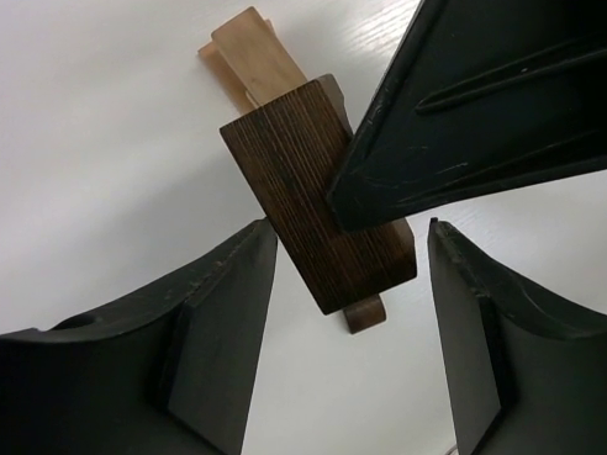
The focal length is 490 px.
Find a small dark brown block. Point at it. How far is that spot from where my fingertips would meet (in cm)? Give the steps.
Where the fingertips would meet: at (349, 229), depth ≈ 14.9 cm
Small dark brown block: at (288, 144), depth ≈ 12.6 cm
Ahead = object depth - fingertip depth = 12.6 - 14.9 = -2.3 cm
Right of the fingertips ≈ -1.5 cm
Down from the fingertips ≈ -2.5 cm
Total distance = √(ahead² + right² + down²) = √((-2.3)² + (-1.5)² + (-2.5)²) = 3.7 cm
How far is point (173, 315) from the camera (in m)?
0.077
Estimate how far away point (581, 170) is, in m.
0.105
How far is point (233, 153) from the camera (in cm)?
12.7
